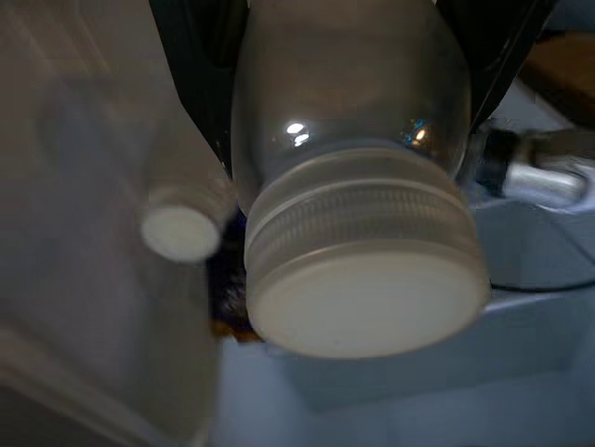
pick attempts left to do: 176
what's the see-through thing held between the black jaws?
it's a clear jar or bottle with a whitish lid.
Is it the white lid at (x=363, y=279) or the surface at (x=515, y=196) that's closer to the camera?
white lid at (x=363, y=279)
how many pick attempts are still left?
there are 176 pick attempts left.
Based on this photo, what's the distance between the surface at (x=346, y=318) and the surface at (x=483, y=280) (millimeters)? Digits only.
25
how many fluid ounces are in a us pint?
16 fluid ounces
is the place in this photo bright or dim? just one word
dim
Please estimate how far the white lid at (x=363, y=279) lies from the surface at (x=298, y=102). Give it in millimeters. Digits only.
31
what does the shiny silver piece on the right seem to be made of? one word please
metal
